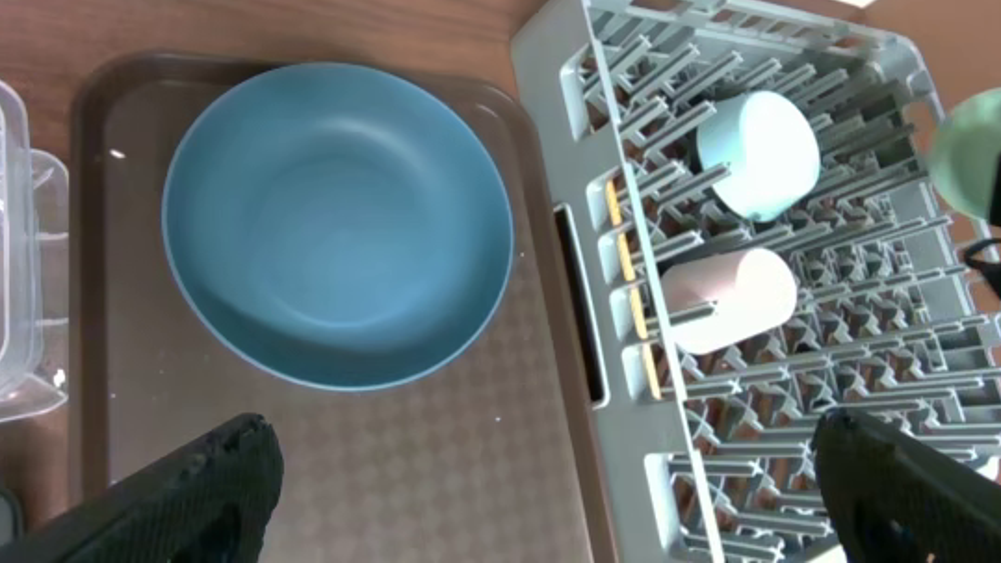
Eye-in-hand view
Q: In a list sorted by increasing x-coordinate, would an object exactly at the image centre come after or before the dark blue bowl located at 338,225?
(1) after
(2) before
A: (1)
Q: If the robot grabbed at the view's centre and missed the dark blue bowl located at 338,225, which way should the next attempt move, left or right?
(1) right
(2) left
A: (2)
